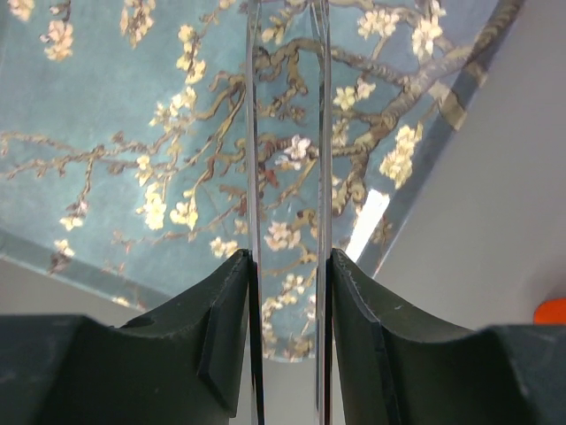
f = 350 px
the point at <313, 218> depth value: 0.26 m
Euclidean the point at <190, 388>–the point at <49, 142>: 0.25 m
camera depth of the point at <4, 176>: 0.25 m
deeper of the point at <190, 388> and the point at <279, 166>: the point at <279, 166>
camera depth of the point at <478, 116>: 0.25 m
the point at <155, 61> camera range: 0.23 m
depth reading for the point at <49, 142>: 0.24 m
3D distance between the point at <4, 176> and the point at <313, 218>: 0.23 m
